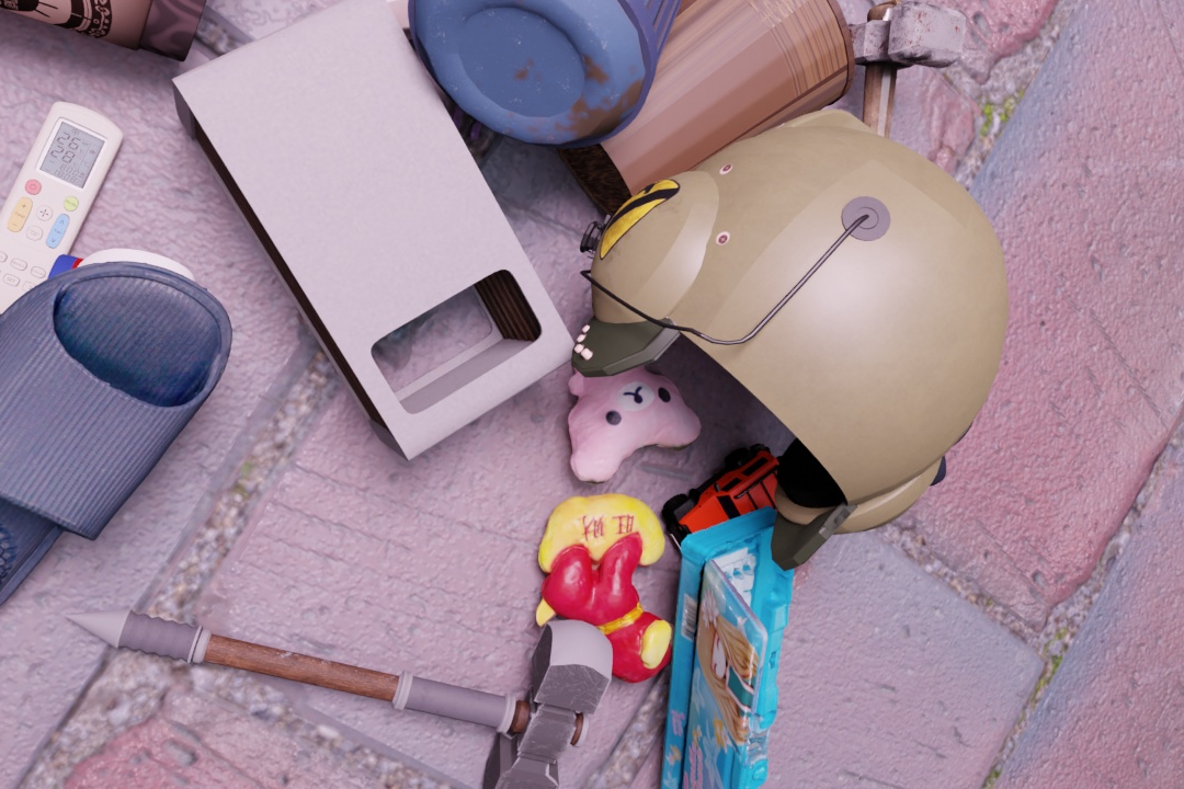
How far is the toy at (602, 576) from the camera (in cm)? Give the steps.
Opposite edges: (619, 494), (619, 679)
Physical span: about 12.8 cm
Span in the image = 679 - 494 = 185 px
Focal length: about 1010 px
Distance from the camera = focal length * physical span / span in the image = 1010 * 12.8 / 185 = 69.9 cm
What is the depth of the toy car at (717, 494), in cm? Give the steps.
Opposite edges: (661, 515), (779, 463)
Physical span: about 9.3 cm
Span in the image = sqrt((779 - 661)^2 + (515 - 463)^2) = 129 px
Distance from the camera = focal length * physical span / span in the image = 1010 * 9.3 / 129 = 72.8 cm
